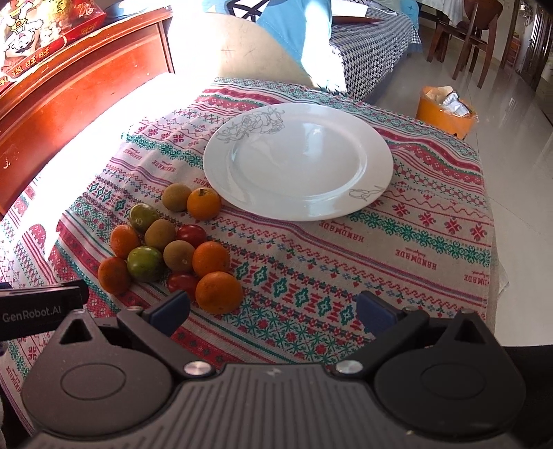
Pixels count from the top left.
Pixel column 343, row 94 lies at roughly 42.4 cm from the camera.
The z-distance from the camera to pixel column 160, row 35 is 36.5 cm.
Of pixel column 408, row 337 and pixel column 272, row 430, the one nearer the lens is pixel column 272, row 430.
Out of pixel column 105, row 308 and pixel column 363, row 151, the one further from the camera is pixel column 363, row 151.
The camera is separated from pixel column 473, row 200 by 22.1 cm.
